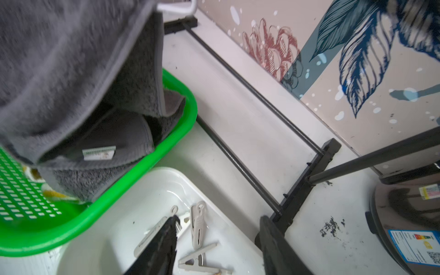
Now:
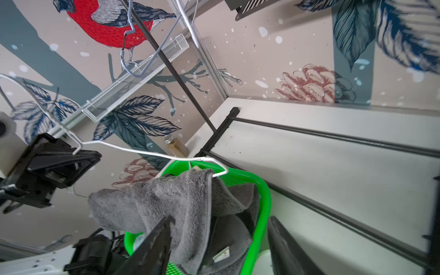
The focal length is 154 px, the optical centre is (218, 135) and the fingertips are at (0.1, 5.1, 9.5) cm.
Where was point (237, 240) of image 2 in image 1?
[132, 144]
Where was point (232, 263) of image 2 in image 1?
[112, 167]
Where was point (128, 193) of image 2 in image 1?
out of view
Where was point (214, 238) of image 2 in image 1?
[96, 131]
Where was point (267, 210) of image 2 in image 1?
[183, 131]
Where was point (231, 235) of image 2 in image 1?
[126, 136]
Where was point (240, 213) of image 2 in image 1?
[151, 119]
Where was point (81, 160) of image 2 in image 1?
out of view
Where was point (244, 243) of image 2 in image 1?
[141, 150]
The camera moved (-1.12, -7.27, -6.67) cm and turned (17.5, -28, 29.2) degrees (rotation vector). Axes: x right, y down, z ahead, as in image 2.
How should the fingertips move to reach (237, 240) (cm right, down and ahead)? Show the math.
Match in image 1: (132, 144)
Lens distortion: small, but non-square pixels can throw off triangulation
Estimated depth ≈ 28.6 cm
Right of the camera ≈ 3.5 cm
Down from the camera ≈ 18.0 cm
From the fingertips = (right, down, depth) - fingertips = (3.5, 18.0, 28.6) - (0.1, 5.1, 9.5) = (3.4, 12.9, 19.1) cm
Between the fingers? no
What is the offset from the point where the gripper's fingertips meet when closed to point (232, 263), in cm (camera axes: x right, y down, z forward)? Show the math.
Match in image 1: (112, 167)
Lens distortion: small, but non-square pixels can throw off triangulation
Estimated depth ≈ 27.2 cm
Right of the camera ≈ 2.5 cm
Down from the camera ≈ 21.1 cm
From the fingertips = (right, down, depth) - fingertips = (2.5, 21.1, 27.2) - (0.1, 5.1, 9.5) = (2.4, 16.0, 17.7) cm
Between the fingers? no
